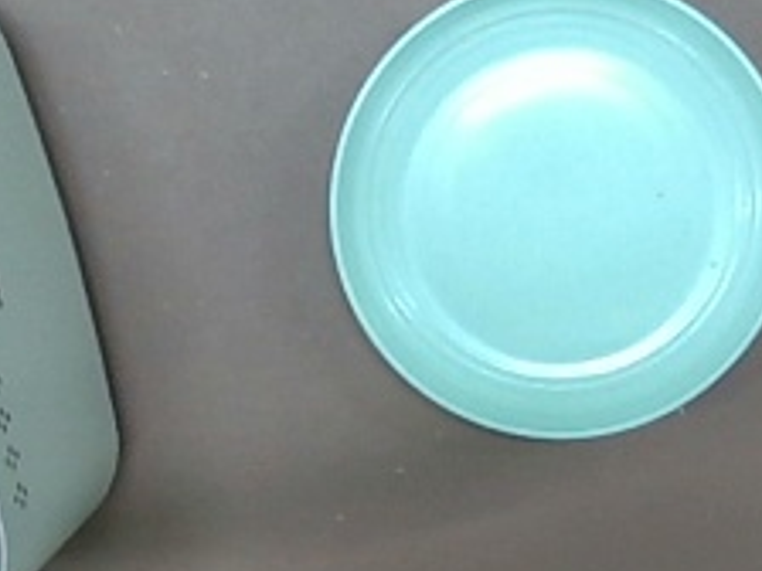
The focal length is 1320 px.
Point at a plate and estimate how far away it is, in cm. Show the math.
Location: (566, 164)
Edge pixels: (398, 370), (729, 38)
Size in the image = sqrt((729 - 398)**2 + (370 - 38)**2) = 469 px
Real size ~ 20.0 cm
Depth = focal length * real size / size in the image = 1320 * 20.0 / 469 = 56.3 cm
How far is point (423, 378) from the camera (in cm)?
57.4
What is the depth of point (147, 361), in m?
0.59
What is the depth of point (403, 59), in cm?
55.5
